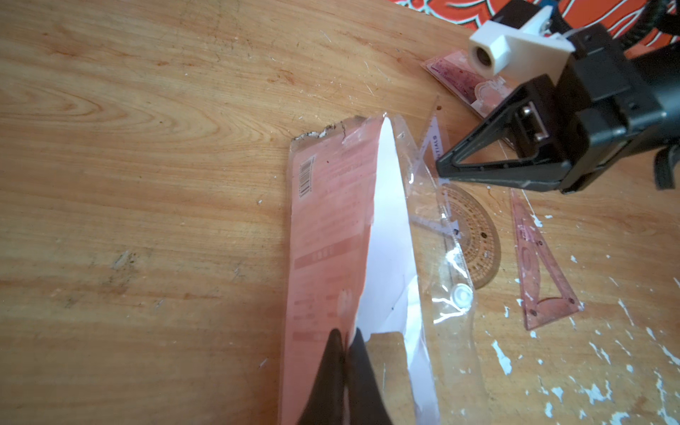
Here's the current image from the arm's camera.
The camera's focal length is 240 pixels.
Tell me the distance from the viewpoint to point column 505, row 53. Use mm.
190
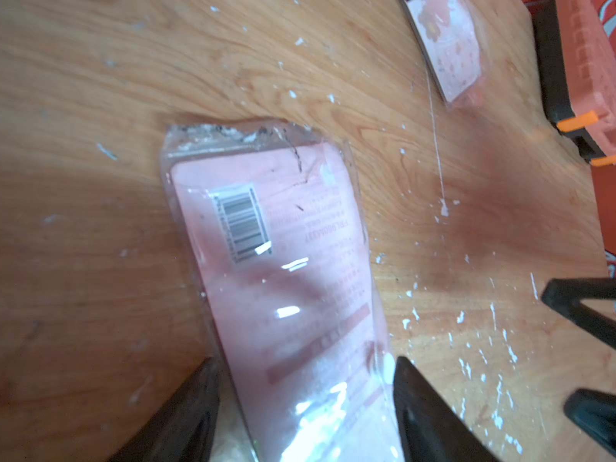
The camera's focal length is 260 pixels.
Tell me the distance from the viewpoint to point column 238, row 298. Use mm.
99
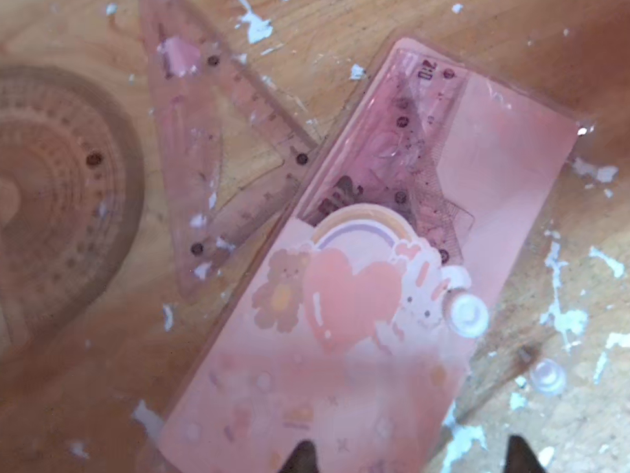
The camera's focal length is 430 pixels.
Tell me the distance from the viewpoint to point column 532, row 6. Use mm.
166
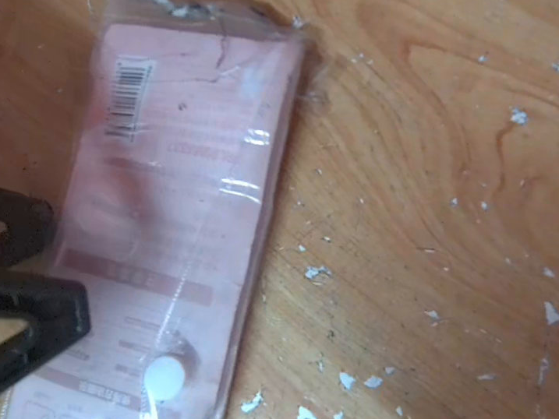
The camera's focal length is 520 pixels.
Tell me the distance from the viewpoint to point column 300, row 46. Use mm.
185
